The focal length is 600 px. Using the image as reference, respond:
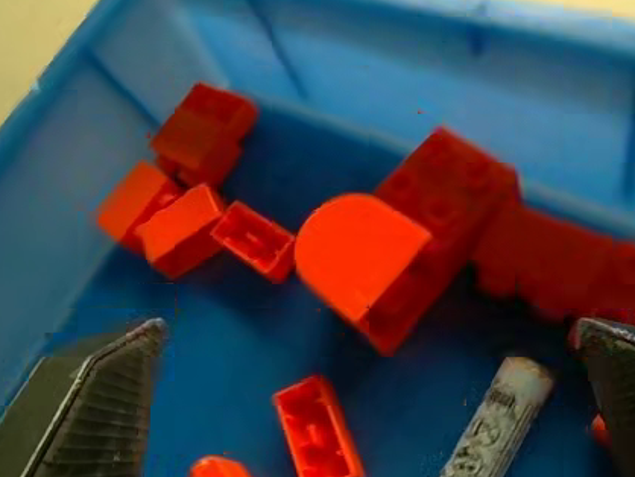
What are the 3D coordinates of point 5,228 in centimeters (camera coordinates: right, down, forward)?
(-11.3, -0.4, 21.6)

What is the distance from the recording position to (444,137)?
17.7 centimetres

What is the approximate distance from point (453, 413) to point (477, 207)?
57 mm

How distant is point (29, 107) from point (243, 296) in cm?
10.2

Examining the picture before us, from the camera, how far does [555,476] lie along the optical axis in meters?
0.146

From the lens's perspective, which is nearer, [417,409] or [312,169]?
[417,409]

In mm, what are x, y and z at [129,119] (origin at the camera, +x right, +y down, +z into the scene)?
(-75, -47, 241)

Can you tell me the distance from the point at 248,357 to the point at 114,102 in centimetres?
11.4

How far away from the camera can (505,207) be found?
16.8 centimetres

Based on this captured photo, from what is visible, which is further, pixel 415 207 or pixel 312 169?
pixel 312 169

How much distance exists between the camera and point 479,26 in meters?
0.143

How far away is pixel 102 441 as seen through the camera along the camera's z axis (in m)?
0.072

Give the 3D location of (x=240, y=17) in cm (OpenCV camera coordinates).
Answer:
(-2.6, -7.4, 20.7)

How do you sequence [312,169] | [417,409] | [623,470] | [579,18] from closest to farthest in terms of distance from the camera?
[623,470] → [579,18] → [417,409] → [312,169]

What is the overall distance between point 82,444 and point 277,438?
12.0 cm

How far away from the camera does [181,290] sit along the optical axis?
0.722ft

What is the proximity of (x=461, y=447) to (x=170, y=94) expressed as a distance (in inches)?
6.90

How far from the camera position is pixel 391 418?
0.554 ft

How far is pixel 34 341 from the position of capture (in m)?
0.233

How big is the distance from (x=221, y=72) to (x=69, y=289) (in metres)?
0.107

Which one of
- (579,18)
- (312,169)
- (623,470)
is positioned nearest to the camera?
(623,470)

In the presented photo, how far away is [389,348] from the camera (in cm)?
17.1
